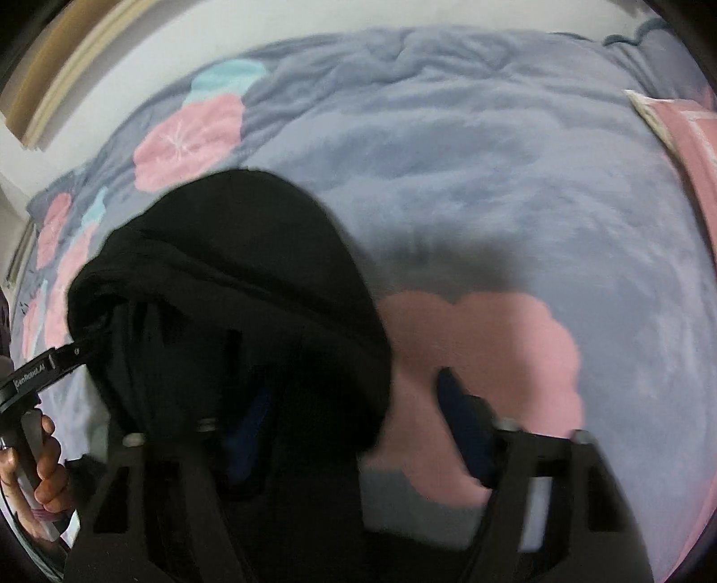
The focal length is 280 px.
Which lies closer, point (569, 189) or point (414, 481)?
point (414, 481)

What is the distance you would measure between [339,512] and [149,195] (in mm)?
383

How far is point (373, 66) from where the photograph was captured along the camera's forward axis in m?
0.233

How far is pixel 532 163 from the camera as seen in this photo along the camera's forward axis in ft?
0.572

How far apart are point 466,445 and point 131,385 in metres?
0.212

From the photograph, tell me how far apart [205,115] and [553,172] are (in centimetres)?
41.2

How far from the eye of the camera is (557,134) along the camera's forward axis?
175mm

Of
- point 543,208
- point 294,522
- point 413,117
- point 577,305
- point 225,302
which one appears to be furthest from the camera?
point 413,117

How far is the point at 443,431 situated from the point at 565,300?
0.374 feet

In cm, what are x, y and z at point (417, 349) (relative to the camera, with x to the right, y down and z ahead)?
(3.5, 2.9, 15.7)

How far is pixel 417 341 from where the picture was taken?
0.158 m

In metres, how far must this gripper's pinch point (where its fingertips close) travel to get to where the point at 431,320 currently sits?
0.058

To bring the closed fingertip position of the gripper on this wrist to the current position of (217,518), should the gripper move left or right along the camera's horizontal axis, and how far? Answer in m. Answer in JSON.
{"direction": "left", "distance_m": 0.031}

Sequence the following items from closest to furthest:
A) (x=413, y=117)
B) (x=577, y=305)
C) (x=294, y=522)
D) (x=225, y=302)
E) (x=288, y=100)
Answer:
(x=225, y=302)
(x=294, y=522)
(x=577, y=305)
(x=413, y=117)
(x=288, y=100)

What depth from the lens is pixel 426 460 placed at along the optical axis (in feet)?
0.440

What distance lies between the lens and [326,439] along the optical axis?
0.121 metres

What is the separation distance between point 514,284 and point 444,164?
10.6 centimetres

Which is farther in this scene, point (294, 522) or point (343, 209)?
point (343, 209)

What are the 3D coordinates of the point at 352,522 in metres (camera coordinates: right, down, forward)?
(-0.003, 0.121, 0.115)

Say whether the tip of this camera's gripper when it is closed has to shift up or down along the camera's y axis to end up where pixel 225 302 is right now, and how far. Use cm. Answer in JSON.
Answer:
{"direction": "up", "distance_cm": 3.6}

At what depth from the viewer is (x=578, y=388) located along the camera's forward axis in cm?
12.5

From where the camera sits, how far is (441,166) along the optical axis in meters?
0.189

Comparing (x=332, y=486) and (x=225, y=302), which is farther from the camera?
(x=332, y=486)

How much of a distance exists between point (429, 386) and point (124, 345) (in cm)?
21.6

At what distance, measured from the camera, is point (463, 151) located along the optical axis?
0.189 metres

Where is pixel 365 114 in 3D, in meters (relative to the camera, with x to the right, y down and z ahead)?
(0.008, -0.173, 0.217)

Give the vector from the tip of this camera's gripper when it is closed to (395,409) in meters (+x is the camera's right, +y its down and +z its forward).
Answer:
(0.021, 0.026, 0.019)
